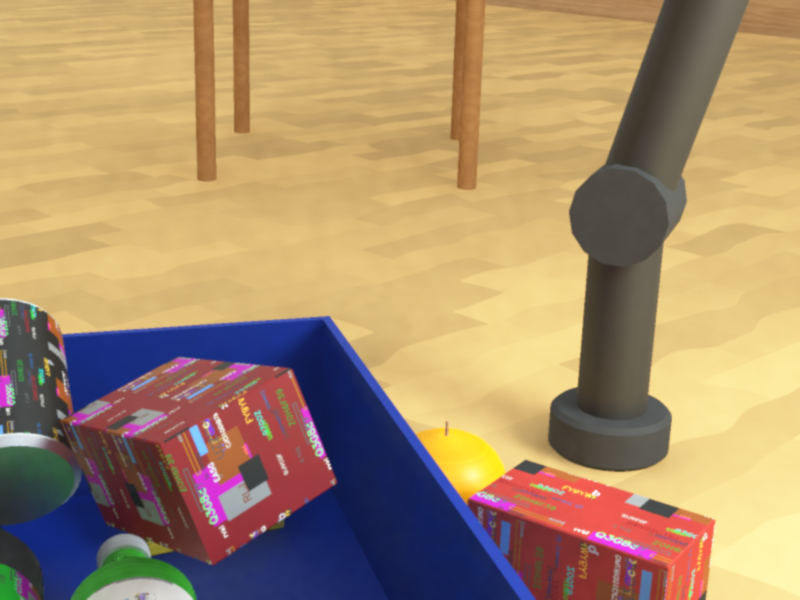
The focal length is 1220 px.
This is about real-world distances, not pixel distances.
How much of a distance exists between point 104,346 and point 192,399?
9.48 inches

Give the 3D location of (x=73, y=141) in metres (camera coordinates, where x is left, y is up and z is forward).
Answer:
(0.540, 0.262, 2.024)

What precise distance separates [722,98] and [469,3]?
1.171 meters

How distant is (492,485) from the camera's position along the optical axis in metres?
0.699

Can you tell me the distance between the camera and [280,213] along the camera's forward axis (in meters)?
1.611

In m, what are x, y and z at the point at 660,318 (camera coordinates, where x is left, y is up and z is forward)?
(-0.266, -0.019, 1.249)

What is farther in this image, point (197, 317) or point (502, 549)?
point (197, 317)

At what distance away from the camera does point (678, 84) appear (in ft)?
2.710

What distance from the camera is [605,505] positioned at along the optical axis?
68.0 centimetres

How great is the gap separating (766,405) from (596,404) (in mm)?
207

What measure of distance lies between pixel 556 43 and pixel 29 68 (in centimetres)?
156.8

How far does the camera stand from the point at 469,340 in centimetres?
117.0

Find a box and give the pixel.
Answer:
(200, 454)

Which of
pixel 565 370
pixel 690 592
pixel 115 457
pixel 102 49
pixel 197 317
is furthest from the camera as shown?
pixel 102 49

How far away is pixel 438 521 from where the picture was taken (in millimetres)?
623

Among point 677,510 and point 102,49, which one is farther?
point 102,49

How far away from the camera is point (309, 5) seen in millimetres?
4610

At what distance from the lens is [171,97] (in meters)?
2.480
